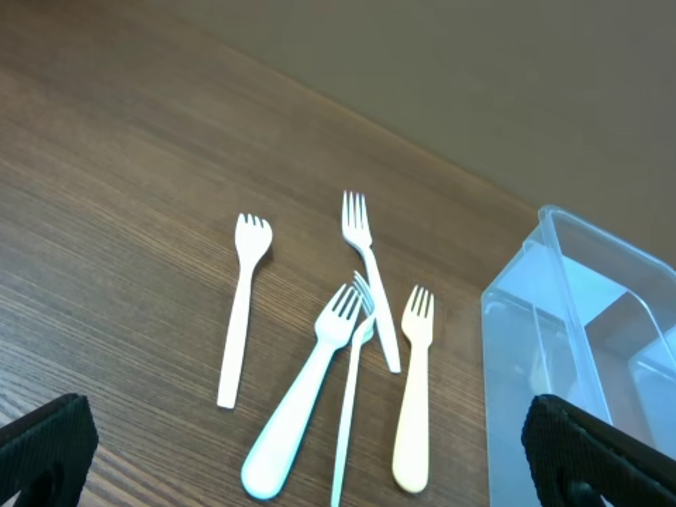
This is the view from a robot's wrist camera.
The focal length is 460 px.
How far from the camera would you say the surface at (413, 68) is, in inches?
22.1
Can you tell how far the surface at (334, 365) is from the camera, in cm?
29.7
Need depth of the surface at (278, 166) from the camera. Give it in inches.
17.2
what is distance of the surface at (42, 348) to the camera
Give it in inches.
8.9
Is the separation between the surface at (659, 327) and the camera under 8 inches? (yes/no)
no
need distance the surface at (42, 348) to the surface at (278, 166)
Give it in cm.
26.6
